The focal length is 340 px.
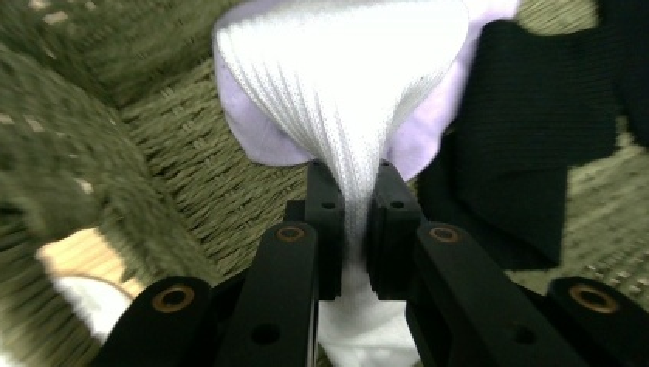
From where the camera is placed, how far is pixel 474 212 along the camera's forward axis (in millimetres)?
170

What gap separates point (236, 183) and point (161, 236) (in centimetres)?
4.8

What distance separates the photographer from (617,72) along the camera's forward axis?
0.184 meters

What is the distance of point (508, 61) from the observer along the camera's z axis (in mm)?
160

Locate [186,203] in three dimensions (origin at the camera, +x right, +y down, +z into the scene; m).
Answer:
(-0.071, 0.010, 0.172)

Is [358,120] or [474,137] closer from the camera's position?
[358,120]

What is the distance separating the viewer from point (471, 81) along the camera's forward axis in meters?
0.164

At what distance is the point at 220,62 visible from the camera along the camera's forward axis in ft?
0.509

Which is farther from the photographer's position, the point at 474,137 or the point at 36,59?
the point at 474,137

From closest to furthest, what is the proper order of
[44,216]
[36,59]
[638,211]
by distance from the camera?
[44,216] → [36,59] → [638,211]

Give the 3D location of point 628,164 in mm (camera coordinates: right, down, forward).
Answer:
(178, -11, 195)

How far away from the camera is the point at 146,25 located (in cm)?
16.3

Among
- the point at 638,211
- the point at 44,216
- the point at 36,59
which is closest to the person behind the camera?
the point at 44,216

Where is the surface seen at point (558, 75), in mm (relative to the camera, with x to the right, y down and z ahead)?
(119, -55, 170)

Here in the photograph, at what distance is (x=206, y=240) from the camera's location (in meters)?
0.175

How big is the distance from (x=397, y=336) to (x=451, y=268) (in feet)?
0.347

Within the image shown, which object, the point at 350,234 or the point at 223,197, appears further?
the point at 223,197

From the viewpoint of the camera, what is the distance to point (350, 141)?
10.0 centimetres

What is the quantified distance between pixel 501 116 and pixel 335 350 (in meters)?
0.137

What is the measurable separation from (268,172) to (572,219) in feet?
0.582

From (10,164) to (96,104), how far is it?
0.241ft

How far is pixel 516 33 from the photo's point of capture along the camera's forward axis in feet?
0.529

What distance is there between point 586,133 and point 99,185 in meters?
0.222
